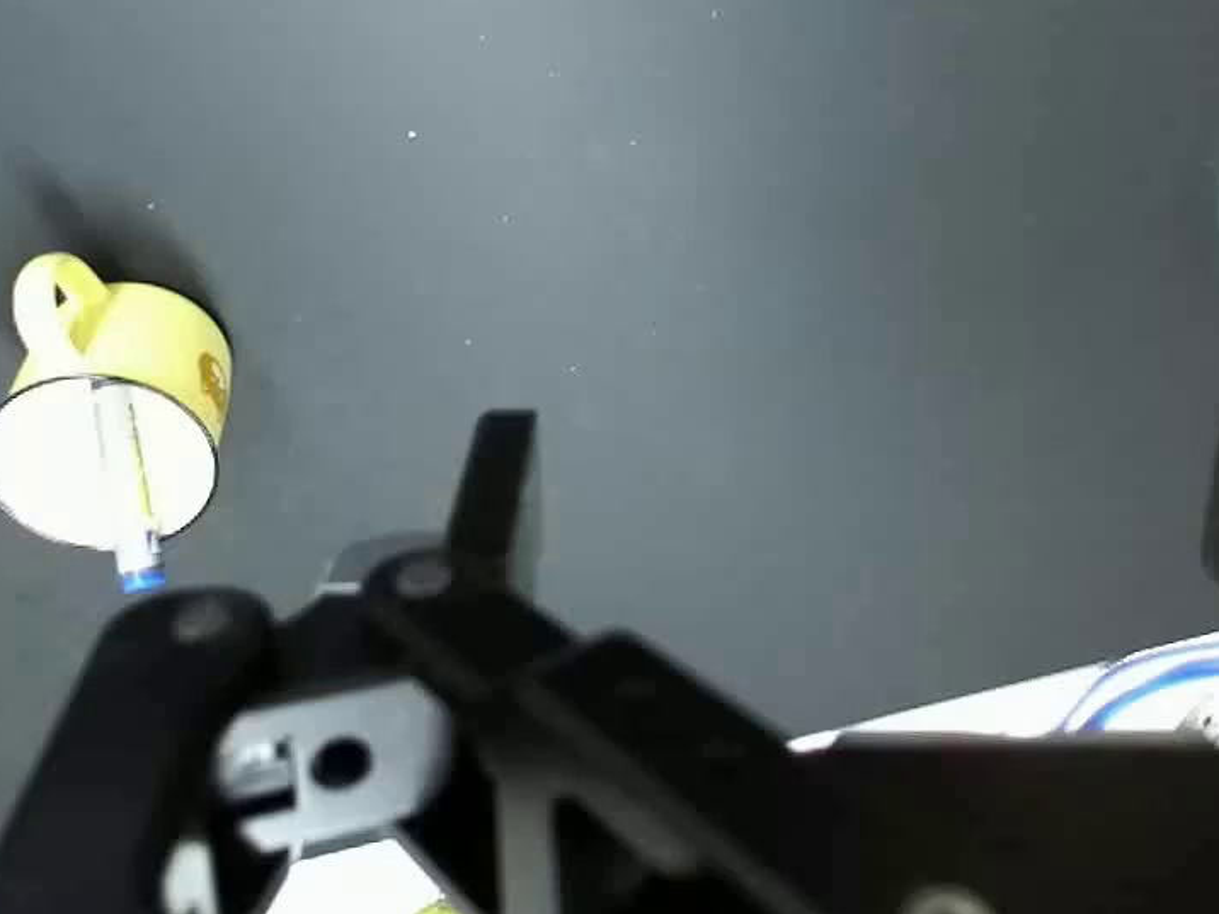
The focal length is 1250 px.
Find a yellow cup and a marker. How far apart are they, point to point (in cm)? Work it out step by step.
Yellow cup: at (150, 351), depth ~ 53.7 cm
Marker: at (126, 479), depth ~ 53.7 cm
Difference in the image plane ~ 5.6 cm
Depth difference = 53.7 - 53.7 = 0.0 cm
Straight-line distance = sqrt(difference in the image plane**2 + depth difference**2) = sqrt(5.6**2 + 0.0**2) = 5.6 cm
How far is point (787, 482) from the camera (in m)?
0.717
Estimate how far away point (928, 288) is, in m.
0.661
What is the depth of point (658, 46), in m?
0.562
